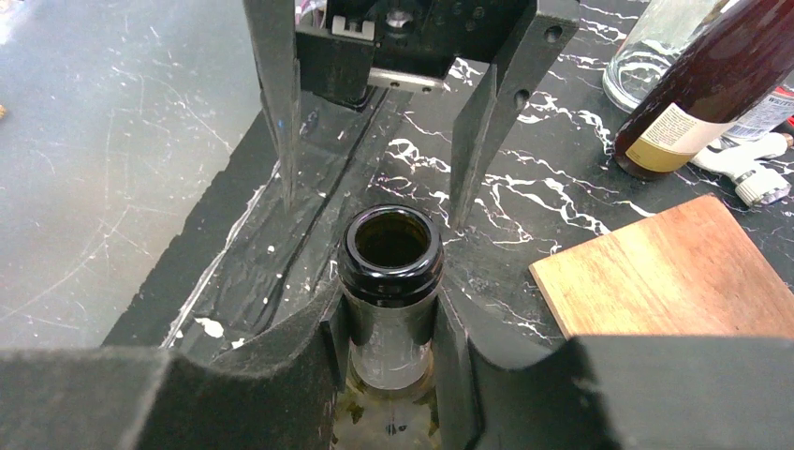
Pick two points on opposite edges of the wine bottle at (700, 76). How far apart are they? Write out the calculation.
Real size ≈ 6.9 cm
Opposite edges: (681, 55), (737, 117)
Apparent size = √((737 - 681)² + (117 - 55)²) = 84 px
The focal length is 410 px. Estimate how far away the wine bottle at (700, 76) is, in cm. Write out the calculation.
Distance from the camera = focal length · real size / apparent size = 410 · 6.9 / 84 = 33.7 cm
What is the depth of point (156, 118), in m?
0.464
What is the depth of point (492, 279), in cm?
39.7
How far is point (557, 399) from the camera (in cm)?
3.9
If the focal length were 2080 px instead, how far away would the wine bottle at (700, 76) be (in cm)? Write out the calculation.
Distance from the camera = focal length · real size / apparent size = 2080 · 6.9 / 84 = 170.9 cm
